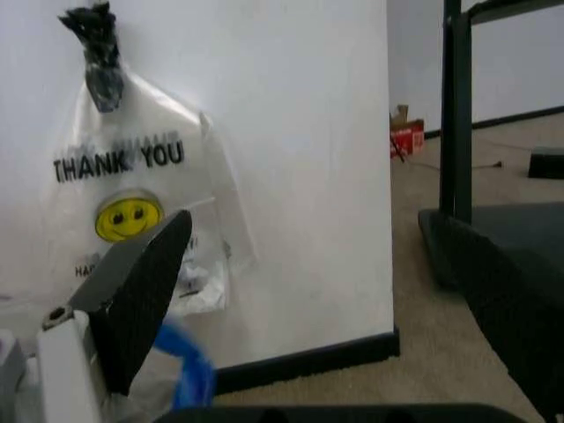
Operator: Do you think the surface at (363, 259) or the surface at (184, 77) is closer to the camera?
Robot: the surface at (184, 77)
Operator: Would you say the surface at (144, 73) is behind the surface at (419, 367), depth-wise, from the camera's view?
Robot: nope
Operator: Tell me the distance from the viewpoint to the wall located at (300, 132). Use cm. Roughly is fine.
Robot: about 56 centimeters
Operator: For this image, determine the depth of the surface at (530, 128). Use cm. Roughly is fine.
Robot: about 286 centimeters
